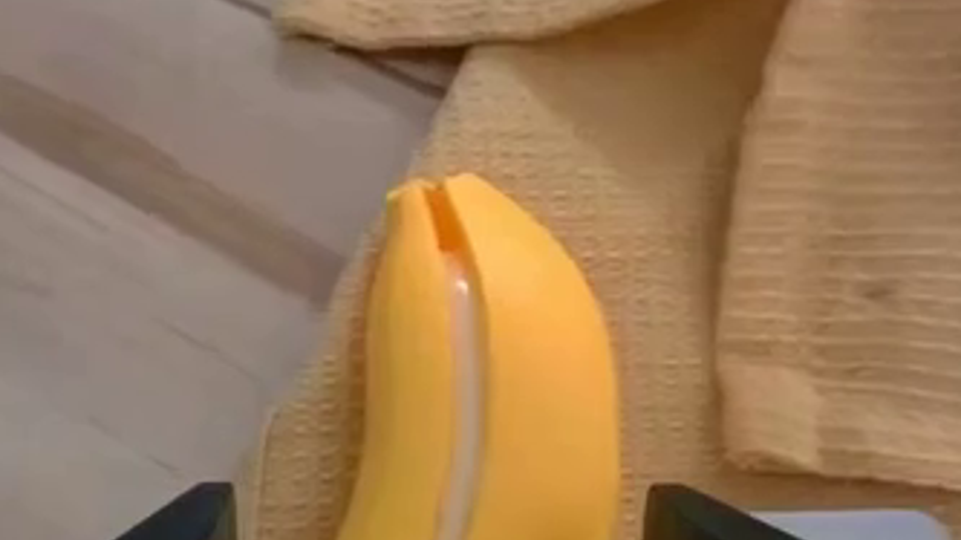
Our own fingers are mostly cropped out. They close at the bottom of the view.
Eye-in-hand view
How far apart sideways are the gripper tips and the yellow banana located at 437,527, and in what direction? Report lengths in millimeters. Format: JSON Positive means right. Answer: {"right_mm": -3}
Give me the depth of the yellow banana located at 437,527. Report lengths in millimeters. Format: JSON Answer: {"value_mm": 114}
